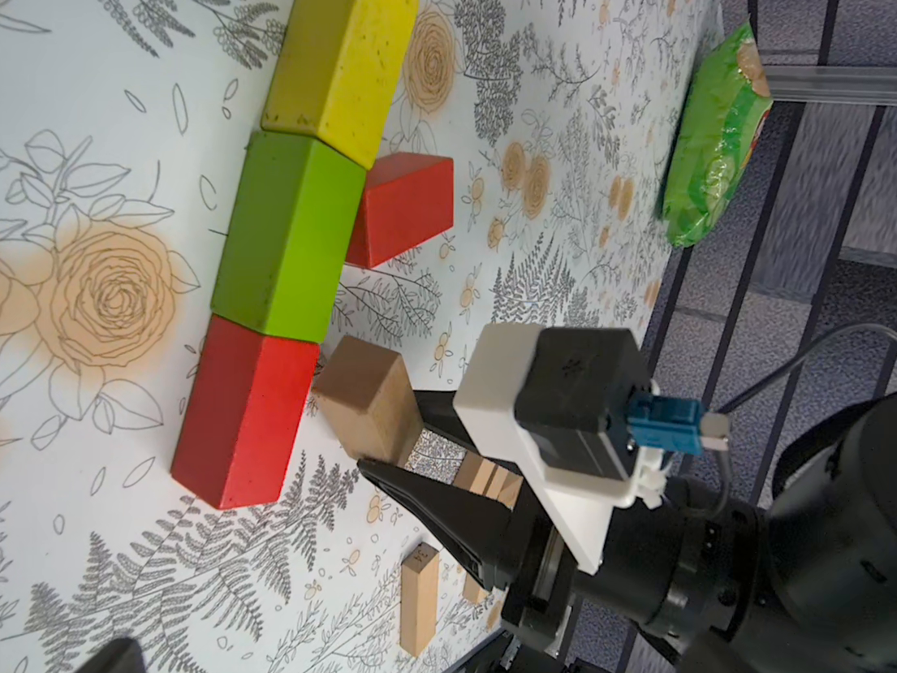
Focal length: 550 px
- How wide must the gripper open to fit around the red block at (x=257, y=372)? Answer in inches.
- Approximately 1.5 inches.
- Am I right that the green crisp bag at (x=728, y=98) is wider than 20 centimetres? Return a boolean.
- false
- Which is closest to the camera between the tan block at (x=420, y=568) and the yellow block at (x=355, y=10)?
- The yellow block, I think.
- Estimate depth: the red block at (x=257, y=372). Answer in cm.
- Approximately 18.0 centimetres.
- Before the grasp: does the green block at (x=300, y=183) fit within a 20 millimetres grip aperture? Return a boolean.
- false
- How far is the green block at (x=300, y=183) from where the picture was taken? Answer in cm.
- Estimated at 17.4 centimetres.
